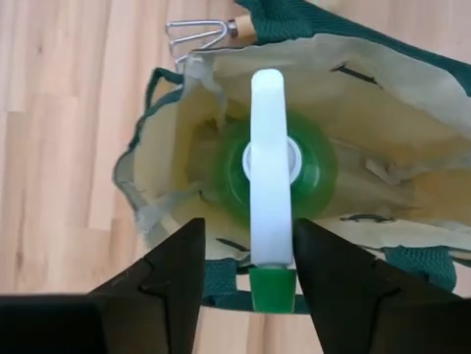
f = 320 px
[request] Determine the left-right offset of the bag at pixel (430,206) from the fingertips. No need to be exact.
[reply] 6 in right
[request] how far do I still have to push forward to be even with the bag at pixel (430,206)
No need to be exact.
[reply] 5 in
